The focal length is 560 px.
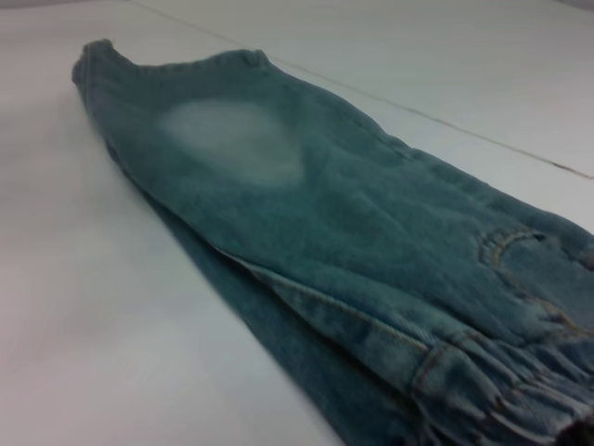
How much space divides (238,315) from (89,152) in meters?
0.207

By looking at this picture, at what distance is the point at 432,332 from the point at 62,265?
0.626ft

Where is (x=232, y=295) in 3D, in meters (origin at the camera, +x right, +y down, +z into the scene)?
(-0.035, 0.035, 0.278)

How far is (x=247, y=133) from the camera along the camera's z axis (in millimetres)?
424

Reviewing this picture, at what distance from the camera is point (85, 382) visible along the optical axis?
0.231 m

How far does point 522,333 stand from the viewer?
0.237 meters

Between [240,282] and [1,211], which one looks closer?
[240,282]

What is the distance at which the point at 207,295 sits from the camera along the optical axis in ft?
0.913

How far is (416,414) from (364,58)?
1.626 ft

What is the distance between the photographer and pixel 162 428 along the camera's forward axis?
0.213m

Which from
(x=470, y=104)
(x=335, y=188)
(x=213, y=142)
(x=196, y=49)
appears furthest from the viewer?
(x=196, y=49)

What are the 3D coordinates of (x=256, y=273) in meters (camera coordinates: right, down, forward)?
(-0.023, 0.024, 0.280)

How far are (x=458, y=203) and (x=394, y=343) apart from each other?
5.43 inches

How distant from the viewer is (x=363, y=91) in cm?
54.4

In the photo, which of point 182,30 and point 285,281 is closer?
point 285,281

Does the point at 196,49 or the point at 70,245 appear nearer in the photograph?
the point at 70,245

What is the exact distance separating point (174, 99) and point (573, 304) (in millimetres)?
338

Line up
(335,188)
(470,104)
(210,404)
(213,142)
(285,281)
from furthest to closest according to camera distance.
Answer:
(470,104)
(213,142)
(335,188)
(285,281)
(210,404)

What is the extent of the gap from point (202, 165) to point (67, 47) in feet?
1.136

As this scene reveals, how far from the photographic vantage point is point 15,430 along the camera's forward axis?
0.210m

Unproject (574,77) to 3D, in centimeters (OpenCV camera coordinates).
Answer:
(28.9, -15.6, 60.5)

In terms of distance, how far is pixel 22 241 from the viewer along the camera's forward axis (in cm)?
31.2

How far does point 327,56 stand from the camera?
2.092 ft
